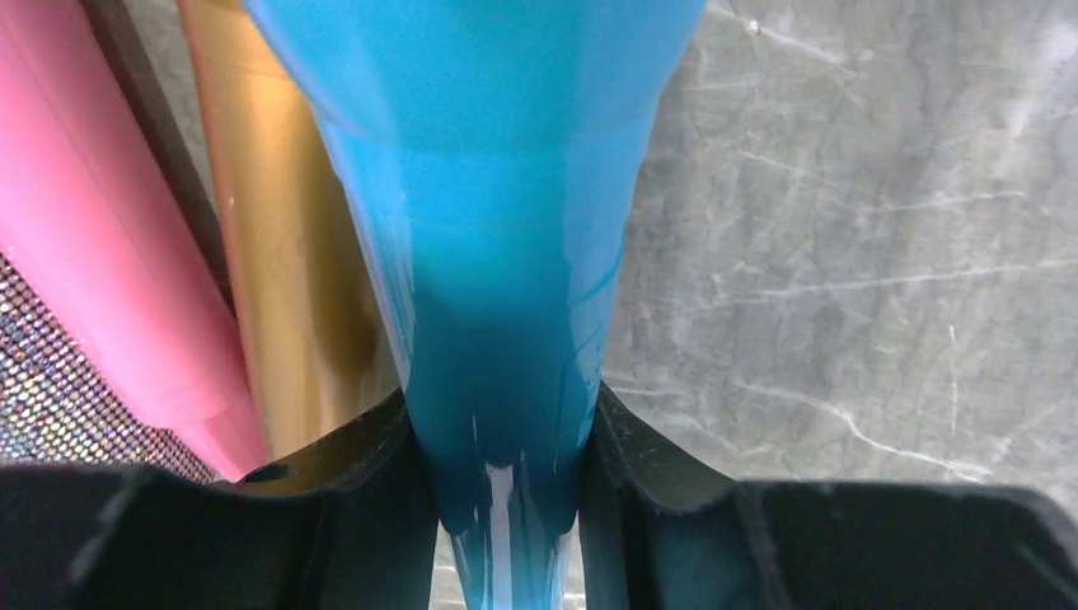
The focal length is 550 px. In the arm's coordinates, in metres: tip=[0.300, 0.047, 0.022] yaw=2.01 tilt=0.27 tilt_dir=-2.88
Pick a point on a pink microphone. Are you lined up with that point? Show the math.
Pink microphone: pixel (99, 247)
Spot straight below the gripper: (515, 372)
Error right in the image ~ -0.083 m
Error up in the image ~ 0.047 m
Image right, in the arm's axes = (cos(yaw), sin(yaw)) = (cos(2.01), sin(2.01)) = (-0.425, 0.905)
Image up, in the arm's axes = (-sin(yaw), cos(yaw)) = (-0.905, -0.425)
Move = error right * image right + error up * image up = -0.083 * (-0.425, 0.905) + 0.047 * (-0.905, -0.425) = (-0.007, -0.095) m
Goal = tip + move = (0.300, 0.047) + (-0.007, -0.095) = (0.293, -0.048) m
Length of the move = sqrt((-0.007)**2 + (-0.095)**2) = 0.095 m
Lined up (within 0.02 m)? 0.095 >= 0.02, so no
